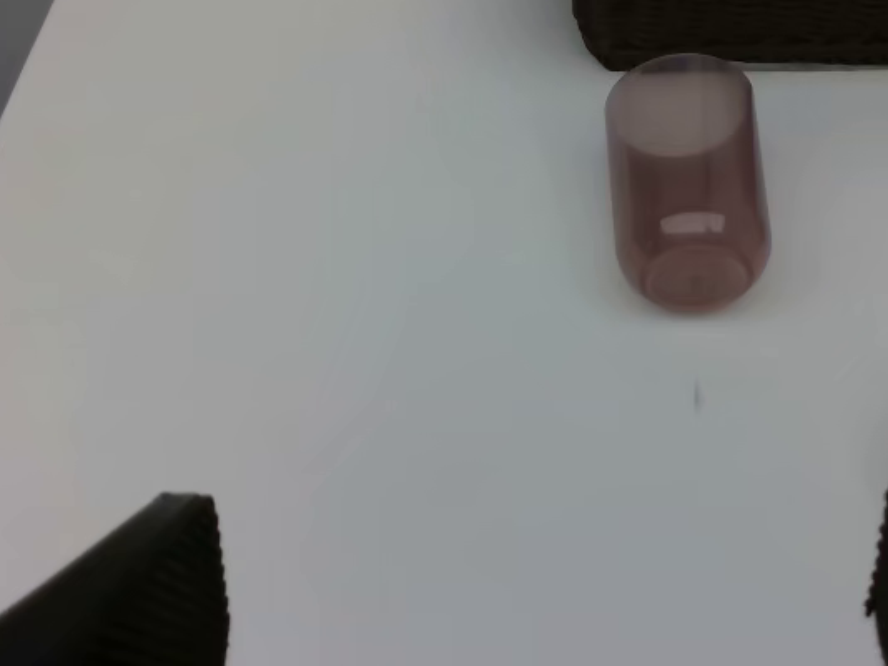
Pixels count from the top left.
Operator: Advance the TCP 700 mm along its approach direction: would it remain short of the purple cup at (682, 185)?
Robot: nope
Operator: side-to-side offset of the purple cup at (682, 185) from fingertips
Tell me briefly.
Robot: Maybe 62 mm to the right.
